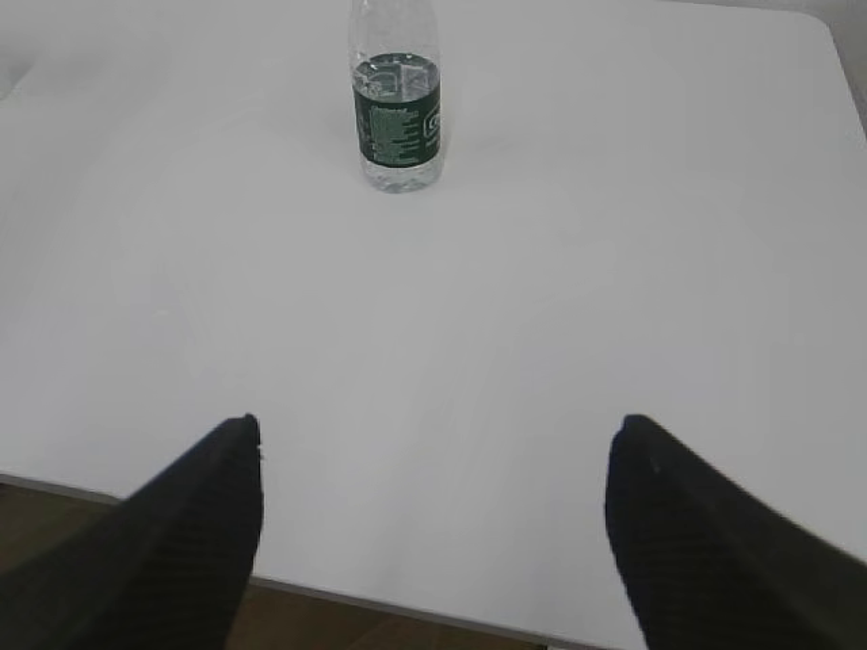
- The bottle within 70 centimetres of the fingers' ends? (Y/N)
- Y
